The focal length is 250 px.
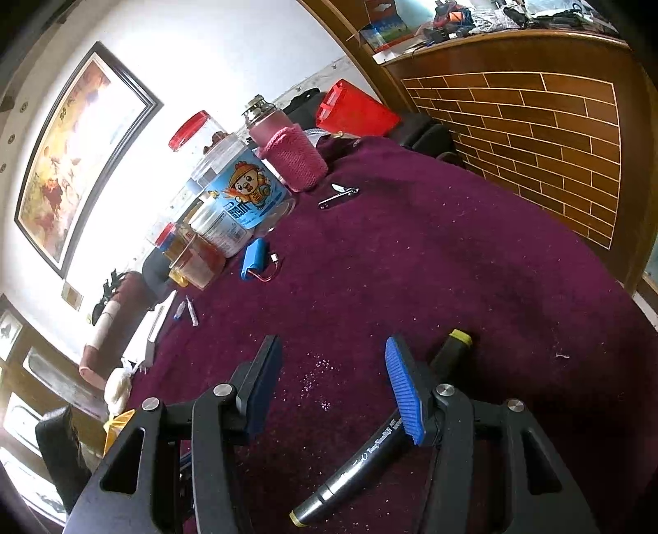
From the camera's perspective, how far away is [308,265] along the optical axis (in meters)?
0.27

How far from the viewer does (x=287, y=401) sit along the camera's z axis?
0.17 metres

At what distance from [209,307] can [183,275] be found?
9.9cm

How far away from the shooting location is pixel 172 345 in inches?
15.73

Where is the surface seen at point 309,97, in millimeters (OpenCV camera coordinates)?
(-125, -1095, 1240)

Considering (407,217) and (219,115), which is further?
(219,115)

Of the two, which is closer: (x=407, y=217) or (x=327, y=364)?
(x=327, y=364)

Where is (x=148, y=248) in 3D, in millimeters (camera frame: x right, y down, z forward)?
(-1438, -241, 1611)

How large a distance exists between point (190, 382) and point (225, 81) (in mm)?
1704

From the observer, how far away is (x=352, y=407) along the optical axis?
0.468ft

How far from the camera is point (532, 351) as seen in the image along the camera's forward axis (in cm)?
9.3

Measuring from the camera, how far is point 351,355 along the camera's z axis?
169 millimetres

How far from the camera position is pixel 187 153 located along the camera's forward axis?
31.8 centimetres

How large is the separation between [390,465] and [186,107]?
187.4 cm

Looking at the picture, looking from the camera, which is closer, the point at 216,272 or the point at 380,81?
the point at 216,272

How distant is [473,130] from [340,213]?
0.80 m

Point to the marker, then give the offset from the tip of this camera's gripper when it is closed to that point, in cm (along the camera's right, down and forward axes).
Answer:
(370, 456), offset (1.7, 4.6, -3.4)

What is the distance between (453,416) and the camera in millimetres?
62
